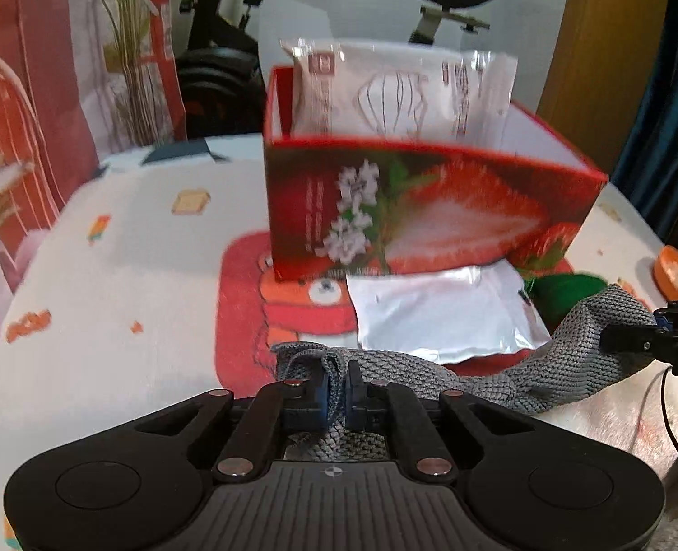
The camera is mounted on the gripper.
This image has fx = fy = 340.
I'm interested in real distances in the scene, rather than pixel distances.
Next, the distance between the spot at (430, 147) and the spot at (538, 254). Roughly is fine.
Somewhere around 18 centimetres.
Hey, which is nearer the camera, the spot at (538, 254) or the spot at (98, 160)?
Going with the spot at (538, 254).
quick q: the spot at (608, 259) farther from cam than the spot at (430, 147)?
yes
depth check: the spot at (401, 62) vs the spot at (183, 166), which is farther
The spot at (183, 166) is further away.
Estimate the distance between the camera and the spot at (138, 193). Roughly is fine.
Depth: 36 centimetres.
